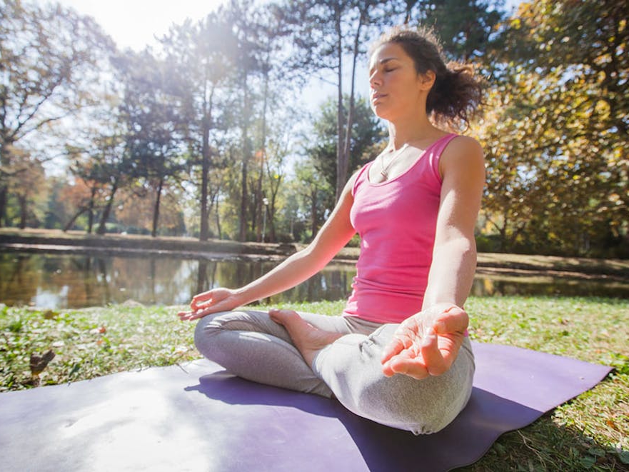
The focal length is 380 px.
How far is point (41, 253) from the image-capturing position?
15088mm

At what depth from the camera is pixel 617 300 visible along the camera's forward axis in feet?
21.0

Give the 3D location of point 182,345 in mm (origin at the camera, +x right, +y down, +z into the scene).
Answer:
(-929, 768, 2642)

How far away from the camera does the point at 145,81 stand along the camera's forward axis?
19.9 meters

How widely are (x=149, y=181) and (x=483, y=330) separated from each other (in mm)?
23716

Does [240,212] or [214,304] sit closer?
[214,304]

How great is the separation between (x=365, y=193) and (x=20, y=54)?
23378 mm

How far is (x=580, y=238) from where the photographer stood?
22.4 m

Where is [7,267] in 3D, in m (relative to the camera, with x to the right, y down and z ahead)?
(-8.43, 0.86, 10.29)

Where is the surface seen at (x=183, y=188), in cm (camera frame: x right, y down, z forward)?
(-853, -312, 2453)

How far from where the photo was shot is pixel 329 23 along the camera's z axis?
460 inches

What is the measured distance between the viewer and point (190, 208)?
121 feet

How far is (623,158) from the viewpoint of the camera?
7.37 metres

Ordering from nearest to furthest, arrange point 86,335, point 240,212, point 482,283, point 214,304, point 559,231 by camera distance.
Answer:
point 214,304 < point 86,335 < point 482,283 < point 559,231 < point 240,212

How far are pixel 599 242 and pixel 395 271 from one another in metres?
23.8

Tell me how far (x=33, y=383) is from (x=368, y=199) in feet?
6.40

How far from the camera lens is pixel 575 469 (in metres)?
1.24

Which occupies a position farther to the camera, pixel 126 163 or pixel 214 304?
pixel 126 163

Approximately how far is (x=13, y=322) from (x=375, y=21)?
11463 mm

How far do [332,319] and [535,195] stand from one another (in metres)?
11.3

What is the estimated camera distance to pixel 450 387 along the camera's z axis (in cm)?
99

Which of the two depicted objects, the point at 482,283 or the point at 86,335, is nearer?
the point at 86,335

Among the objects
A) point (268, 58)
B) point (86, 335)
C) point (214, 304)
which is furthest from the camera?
point (268, 58)
